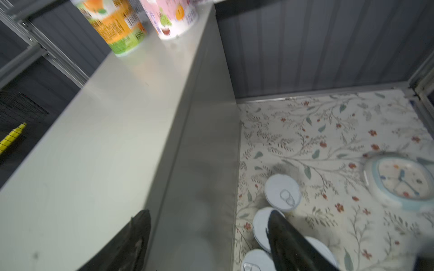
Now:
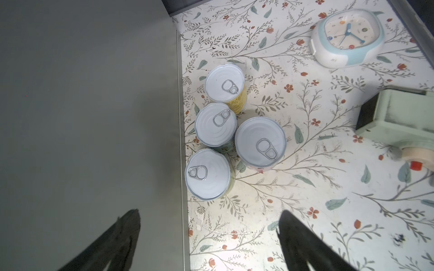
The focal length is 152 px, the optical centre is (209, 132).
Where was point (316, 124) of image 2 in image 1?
[367, 256]
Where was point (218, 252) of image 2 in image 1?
out of view
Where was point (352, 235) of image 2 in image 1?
out of view
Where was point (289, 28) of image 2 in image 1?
[341, 149]
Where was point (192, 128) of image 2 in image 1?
[243, 213]
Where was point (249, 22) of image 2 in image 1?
[303, 130]
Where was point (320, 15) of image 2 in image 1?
[372, 146]
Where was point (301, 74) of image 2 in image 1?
[352, 197]
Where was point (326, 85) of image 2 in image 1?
[378, 219]
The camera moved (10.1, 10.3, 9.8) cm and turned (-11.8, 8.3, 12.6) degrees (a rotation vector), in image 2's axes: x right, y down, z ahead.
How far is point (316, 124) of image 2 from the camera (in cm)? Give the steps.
Same point in image 1: (367, 256)
Lens distortion: small, but non-square pixels can throw off triangulation
Depth by eye ≈ 27.0 cm
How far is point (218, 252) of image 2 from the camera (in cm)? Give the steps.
Same point in image 1: out of view, so can't triangulate
Depth by eye ≈ 25.7 cm
